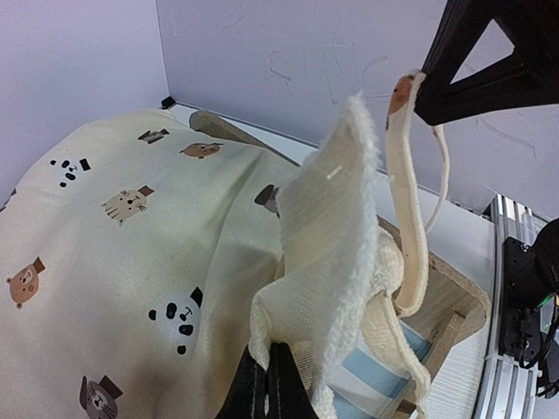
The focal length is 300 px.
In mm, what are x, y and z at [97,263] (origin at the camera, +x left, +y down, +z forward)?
(87, 29, 129)

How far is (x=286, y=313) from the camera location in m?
0.081

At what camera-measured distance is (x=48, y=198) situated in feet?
0.526

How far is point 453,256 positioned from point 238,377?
41.6 cm

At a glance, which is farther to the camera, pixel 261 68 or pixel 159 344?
pixel 261 68

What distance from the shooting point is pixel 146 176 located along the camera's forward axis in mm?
176

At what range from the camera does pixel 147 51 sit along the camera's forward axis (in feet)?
1.821

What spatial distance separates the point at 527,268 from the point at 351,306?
41.3 cm

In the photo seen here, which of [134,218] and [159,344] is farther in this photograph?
[134,218]

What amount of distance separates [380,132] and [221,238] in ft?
1.381

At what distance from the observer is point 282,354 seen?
82 mm

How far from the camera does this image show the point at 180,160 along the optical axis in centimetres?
18.8

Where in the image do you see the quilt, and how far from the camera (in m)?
[131, 218], 0.148 m

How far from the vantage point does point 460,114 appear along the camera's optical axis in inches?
4.41

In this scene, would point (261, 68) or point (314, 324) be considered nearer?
point (314, 324)

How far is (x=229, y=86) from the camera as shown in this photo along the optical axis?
22.67 inches

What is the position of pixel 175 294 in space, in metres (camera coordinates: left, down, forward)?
(0.045, 0.043, 0.131)

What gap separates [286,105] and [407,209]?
48.2 centimetres
